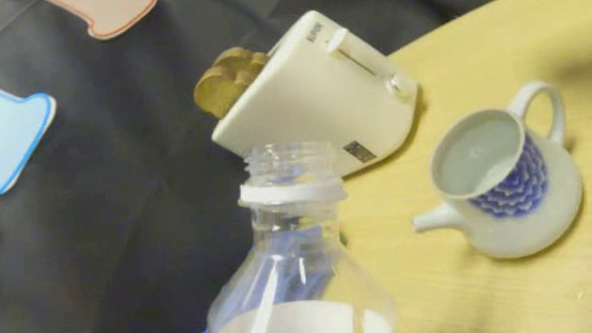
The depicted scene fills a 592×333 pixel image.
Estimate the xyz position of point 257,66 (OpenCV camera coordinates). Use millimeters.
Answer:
(-43, -130, 373)

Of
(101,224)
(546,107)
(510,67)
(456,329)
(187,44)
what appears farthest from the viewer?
(187,44)

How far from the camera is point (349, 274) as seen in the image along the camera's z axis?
9.6 centimetres

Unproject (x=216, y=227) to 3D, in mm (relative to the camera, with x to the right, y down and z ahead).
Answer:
(-108, 92, 442)

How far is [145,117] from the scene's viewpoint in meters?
0.431

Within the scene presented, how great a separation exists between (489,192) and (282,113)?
24.7 centimetres

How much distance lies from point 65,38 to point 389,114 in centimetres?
47.5

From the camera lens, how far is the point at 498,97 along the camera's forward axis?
30.3 centimetres

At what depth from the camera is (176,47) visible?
0.467 meters

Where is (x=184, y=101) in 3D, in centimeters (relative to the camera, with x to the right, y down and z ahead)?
(-15.7, -10.7, 45.9)

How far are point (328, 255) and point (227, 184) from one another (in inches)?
15.03

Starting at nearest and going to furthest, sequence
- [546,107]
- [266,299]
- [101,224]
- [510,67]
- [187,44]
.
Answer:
[266,299] < [546,107] < [510,67] < [101,224] < [187,44]

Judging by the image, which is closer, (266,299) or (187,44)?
(266,299)

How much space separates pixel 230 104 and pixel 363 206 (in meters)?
0.207

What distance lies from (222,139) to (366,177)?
0.190 metres

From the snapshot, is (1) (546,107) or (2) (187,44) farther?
(2) (187,44)

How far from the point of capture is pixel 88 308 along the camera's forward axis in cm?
33.9

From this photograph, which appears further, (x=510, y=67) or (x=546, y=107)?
(x=510, y=67)

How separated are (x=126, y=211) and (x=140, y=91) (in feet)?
0.623

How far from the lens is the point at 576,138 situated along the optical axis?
0.195 meters

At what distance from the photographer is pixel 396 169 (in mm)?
378

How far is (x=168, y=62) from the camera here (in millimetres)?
458

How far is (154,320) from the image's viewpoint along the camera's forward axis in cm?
37.3
